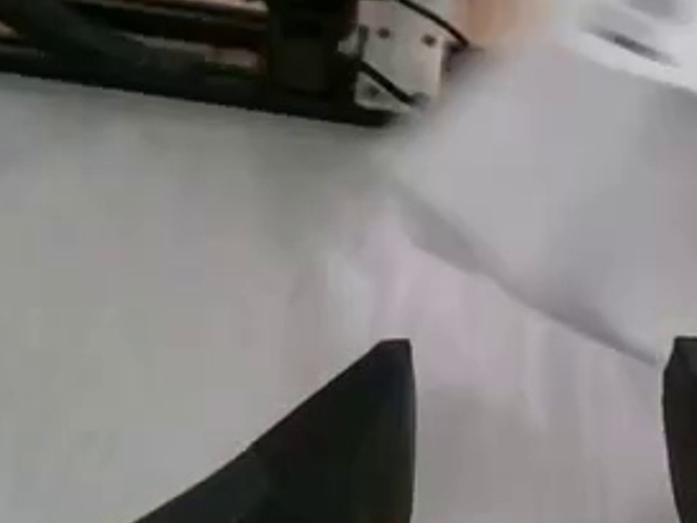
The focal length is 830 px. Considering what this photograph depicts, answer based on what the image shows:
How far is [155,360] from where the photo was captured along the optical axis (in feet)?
1.48

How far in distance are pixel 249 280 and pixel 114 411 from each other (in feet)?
0.33

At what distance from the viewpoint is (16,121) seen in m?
0.54

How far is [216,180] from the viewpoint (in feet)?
1.70

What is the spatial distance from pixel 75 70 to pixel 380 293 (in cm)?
24.4

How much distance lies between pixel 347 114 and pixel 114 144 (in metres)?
0.14

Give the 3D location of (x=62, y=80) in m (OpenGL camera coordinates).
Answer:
(-0.180, 0.116, -0.552)

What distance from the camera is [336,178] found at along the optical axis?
521mm

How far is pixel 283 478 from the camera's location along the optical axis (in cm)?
6.9

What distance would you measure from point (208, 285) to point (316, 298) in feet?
0.20

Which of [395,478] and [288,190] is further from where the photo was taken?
[288,190]

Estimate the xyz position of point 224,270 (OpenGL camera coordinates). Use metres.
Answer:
(-0.068, -0.005, -0.482)

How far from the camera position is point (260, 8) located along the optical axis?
55.4 cm

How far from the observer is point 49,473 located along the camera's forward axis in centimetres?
41.6

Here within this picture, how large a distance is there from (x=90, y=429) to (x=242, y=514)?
388 millimetres

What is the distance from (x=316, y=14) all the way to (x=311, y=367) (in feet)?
0.67

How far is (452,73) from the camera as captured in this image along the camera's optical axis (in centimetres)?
55.2

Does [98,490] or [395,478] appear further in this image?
[98,490]

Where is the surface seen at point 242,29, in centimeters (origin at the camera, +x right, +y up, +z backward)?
(-6.6, 14.9, -53.9)

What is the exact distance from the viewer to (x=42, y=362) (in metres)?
0.45
